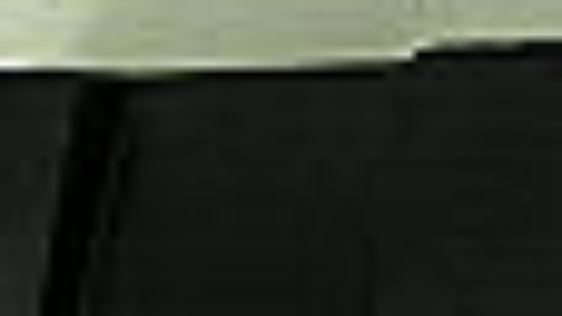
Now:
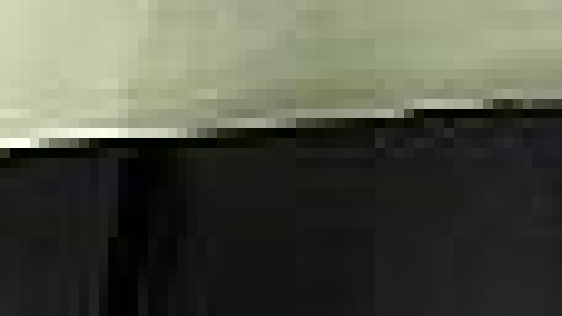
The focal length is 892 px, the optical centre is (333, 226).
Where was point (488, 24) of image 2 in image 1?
out of view
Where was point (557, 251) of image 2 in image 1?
out of view
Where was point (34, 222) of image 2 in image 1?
out of view
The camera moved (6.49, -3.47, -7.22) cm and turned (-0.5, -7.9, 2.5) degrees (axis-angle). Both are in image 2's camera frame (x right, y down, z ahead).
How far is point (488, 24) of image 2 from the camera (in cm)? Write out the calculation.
Same point in image 1: out of view, so can't triangulate
Estimated depth ≈ 81.0 cm
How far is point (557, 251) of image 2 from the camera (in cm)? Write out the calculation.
Same point in image 1: out of view, so can't triangulate
Estimated depth ≈ 47.3 cm
